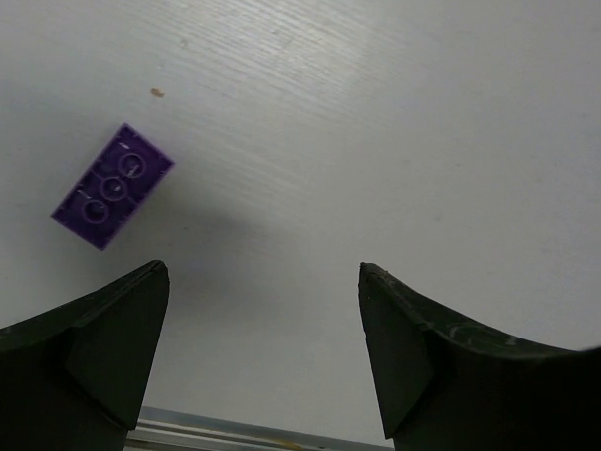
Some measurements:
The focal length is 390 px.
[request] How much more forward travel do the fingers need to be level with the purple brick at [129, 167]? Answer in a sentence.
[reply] The forward offset of the purple brick at [129, 167] from the gripper's fingertips along the gripper's pointing direction is 6.9 cm.
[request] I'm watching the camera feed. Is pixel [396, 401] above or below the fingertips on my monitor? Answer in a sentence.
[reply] In the photo, pixel [396, 401] is below the fingertips.
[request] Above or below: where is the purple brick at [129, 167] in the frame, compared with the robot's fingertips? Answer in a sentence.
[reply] The purple brick at [129, 167] appears above the robot's fingertips in the frame.
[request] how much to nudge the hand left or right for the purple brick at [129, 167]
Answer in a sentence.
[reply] I need to move sideways to line up with the purple brick at [129, 167], and the move is 7.1 cm left.
